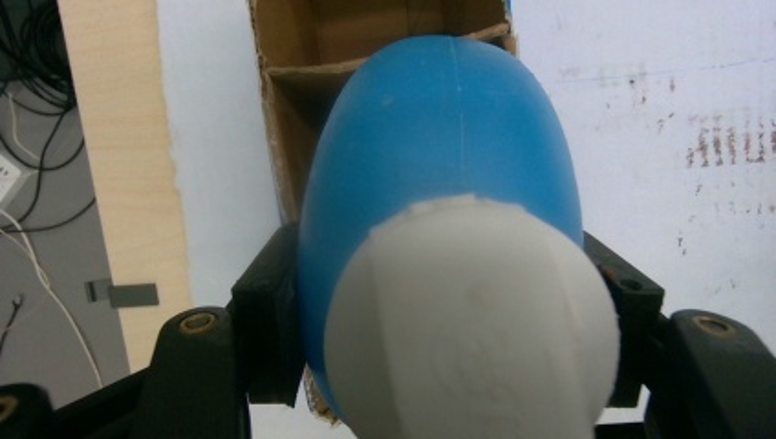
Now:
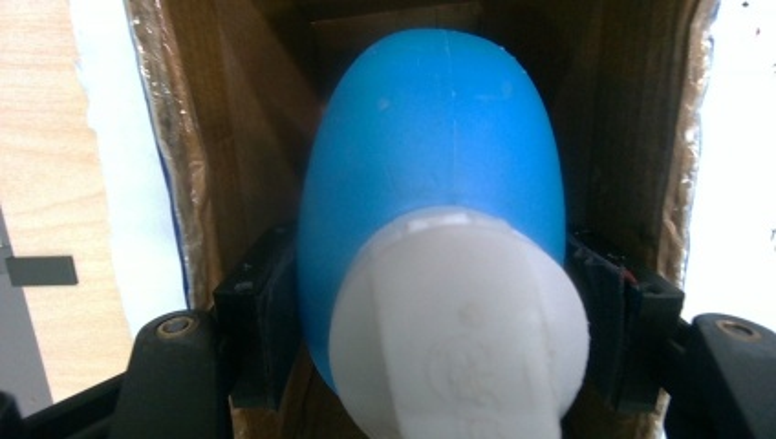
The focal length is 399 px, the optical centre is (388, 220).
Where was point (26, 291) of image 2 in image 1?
[120, 312]
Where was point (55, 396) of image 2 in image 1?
hidden
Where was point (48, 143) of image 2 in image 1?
[142, 200]
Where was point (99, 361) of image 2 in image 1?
hidden
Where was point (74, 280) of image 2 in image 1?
[156, 302]
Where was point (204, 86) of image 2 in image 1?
[295, 179]
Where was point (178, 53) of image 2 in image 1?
[287, 167]
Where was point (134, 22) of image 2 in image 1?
[272, 158]
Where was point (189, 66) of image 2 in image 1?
[290, 172]
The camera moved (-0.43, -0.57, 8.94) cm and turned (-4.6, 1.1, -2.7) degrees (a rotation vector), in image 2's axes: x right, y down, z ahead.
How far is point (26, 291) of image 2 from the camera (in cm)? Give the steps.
In image 1: (120, 312)
Lens distortion: small
Corrected for the turn = (120, 312) rotated by (4.6, -1.1, 2.7) degrees = (109, 267)
Shift in x = 109 - 26 = 83 px
Pixels from centre = 109 - 388 = -279 px
Depth = (focal length · move right - pixels from centre · move ahead) / shift = (399 · (-0.43) - (-279) · 8.94) / 83 = (-171.57 - (-2494.26)) / 83 = 2322.69 / 83 = 28.0 cm
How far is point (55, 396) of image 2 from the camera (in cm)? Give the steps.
In image 1: hidden, so can't triangulate
Estimated depth ≈ 29.5 cm
